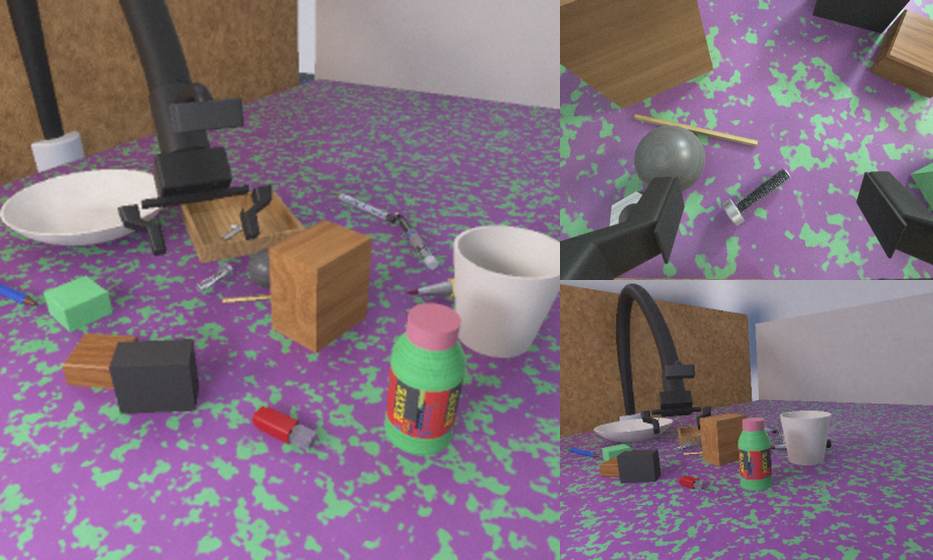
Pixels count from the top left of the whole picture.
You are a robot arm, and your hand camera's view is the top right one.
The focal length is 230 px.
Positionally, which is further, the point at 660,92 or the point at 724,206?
the point at 660,92

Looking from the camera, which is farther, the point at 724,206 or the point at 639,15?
the point at 724,206

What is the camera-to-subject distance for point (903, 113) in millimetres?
158

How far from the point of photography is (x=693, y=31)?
0.122m

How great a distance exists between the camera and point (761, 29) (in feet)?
0.565

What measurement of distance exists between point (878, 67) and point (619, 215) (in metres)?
0.185

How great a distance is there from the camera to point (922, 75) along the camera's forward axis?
145 millimetres

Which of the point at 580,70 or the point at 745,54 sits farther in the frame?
the point at 745,54

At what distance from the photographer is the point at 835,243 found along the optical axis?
13.8cm

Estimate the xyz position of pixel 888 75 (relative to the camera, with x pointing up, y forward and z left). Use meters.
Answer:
(0.044, 0.158, -0.097)

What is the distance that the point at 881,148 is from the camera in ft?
0.498

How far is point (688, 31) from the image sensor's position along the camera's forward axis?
0.395ft

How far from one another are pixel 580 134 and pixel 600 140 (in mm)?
14

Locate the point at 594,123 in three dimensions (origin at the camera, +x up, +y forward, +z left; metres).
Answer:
(0.011, 0.153, 0.101)

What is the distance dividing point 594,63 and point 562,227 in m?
0.100

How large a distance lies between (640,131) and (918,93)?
0.628 ft

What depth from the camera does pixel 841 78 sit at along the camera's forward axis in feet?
0.536
